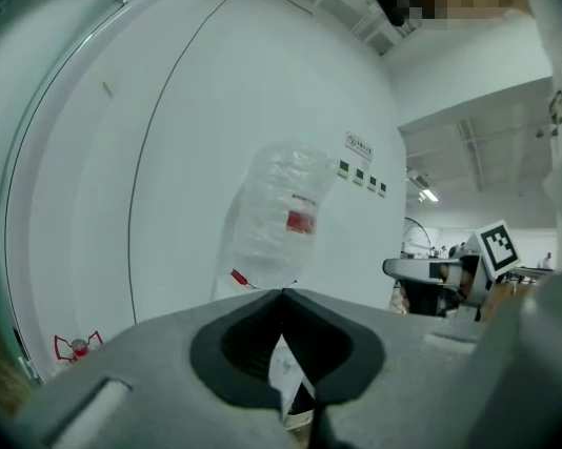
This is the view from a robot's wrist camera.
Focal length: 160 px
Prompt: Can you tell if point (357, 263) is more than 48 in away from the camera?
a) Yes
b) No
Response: b) No

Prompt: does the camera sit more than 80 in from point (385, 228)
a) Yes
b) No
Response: b) No

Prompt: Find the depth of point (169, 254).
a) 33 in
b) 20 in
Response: b) 20 in

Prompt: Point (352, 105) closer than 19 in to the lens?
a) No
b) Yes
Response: a) No

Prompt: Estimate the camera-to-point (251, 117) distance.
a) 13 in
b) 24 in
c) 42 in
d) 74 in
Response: b) 24 in

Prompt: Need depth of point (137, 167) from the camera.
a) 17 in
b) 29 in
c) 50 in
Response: a) 17 in

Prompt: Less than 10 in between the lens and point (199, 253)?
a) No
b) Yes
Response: a) No

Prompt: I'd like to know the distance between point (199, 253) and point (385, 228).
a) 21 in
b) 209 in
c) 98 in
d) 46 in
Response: d) 46 in

